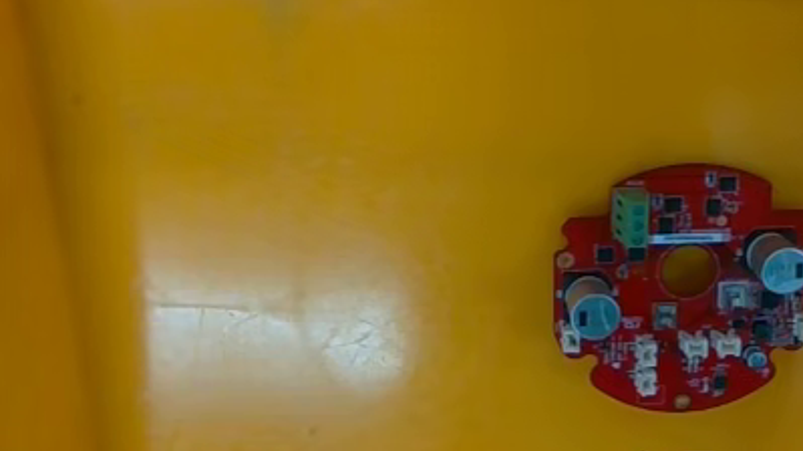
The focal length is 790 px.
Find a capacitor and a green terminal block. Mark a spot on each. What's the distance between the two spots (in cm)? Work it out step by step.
Capacitor: pixel (773, 260), depth ≈ 25.1 cm
Green terminal block: pixel (628, 212), depth ≈ 25.5 cm
Gap across the image ≈ 4.8 cm
Depth gap = 25.5 - 25.1 = 0.4 cm
Total distance = √(gap across the image² + depth gap²) = √(4.8² + 0.4²) = 4.8 cm
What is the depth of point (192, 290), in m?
0.278
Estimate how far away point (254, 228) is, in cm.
26.9
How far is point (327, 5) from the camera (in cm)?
24.1
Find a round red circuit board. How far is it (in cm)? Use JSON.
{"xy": [679, 286], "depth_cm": 27.2}
